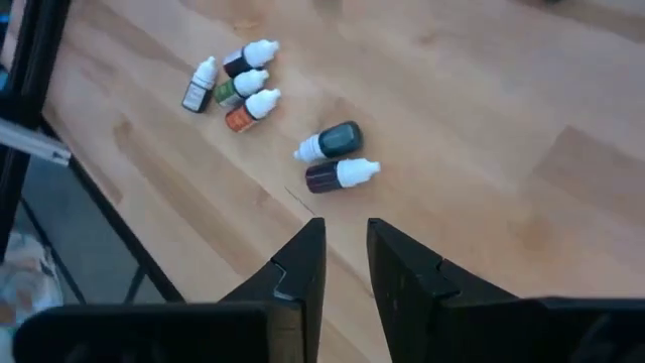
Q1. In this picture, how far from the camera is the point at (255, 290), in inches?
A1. 2.5

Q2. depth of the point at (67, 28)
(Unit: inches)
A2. 16.9

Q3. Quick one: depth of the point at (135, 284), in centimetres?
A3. 34.2

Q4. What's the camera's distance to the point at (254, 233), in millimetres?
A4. 260

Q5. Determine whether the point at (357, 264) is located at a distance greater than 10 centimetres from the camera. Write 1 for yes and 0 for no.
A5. 1

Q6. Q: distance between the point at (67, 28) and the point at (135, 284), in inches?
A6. 13.9

